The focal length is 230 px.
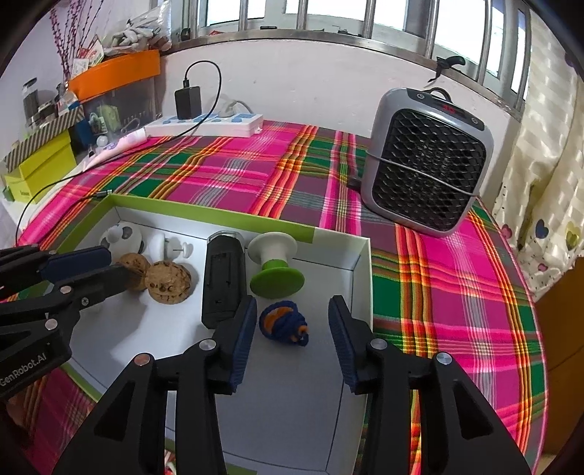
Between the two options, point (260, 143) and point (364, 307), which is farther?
point (260, 143)

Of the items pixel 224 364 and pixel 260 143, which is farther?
pixel 260 143

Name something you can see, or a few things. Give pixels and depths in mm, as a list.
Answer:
- grey fan heater (427,161): 157 mm
- green flange (276,267): 126 mm

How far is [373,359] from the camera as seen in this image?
0.229 ft

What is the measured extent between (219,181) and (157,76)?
1.655 feet

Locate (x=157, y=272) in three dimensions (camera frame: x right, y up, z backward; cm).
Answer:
(-8.5, -1.7, -12.4)

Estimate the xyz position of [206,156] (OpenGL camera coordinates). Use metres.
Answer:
(-0.117, 0.124, -0.282)

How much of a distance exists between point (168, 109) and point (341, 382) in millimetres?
713

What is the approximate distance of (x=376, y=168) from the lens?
18.4cm

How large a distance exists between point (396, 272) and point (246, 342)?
0.137m

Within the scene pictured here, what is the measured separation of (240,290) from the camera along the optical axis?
13.1cm

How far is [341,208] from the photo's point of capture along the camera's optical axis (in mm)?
225

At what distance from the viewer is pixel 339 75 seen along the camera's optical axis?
367mm

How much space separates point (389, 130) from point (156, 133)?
0.434 metres

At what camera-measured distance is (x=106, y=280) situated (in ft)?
0.318

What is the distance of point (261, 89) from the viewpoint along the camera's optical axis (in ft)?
1.396

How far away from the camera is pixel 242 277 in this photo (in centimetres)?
13.8

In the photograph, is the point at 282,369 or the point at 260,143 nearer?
the point at 282,369
